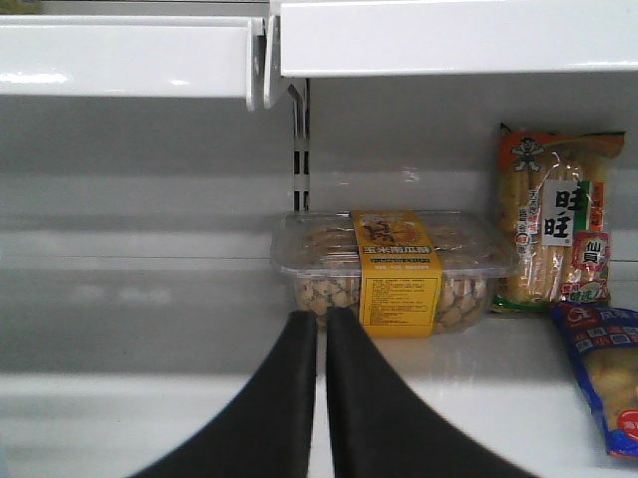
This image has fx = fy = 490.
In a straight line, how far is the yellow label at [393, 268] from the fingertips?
33.9 cm.
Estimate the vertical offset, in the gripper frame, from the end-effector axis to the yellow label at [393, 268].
Down: 12.9 cm.
